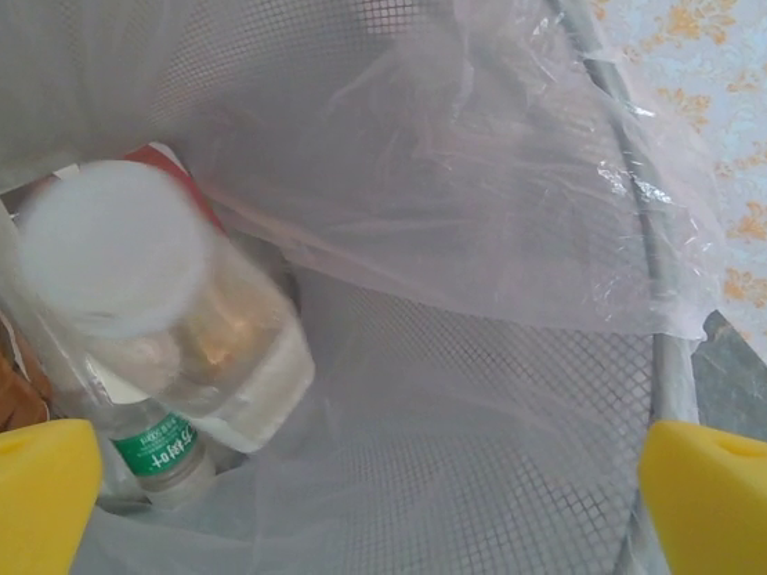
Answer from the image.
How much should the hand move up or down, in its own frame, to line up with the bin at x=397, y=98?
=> Shift 32 millimeters up.
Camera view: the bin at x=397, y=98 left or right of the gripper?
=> Easy: right.
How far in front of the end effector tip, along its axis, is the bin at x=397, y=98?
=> That'd be 141 millimeters.
